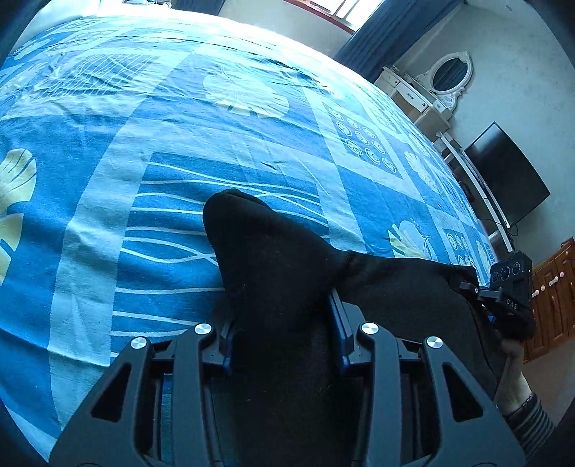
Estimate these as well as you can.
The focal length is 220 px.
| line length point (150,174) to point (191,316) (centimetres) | 9.8 |
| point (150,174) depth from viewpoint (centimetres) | 12.7 |
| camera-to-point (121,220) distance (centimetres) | 10.3 |
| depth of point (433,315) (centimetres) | 15.0 |
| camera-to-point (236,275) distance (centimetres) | 9.7 |
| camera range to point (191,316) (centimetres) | 9.8 |
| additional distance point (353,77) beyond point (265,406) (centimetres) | 79.5 |
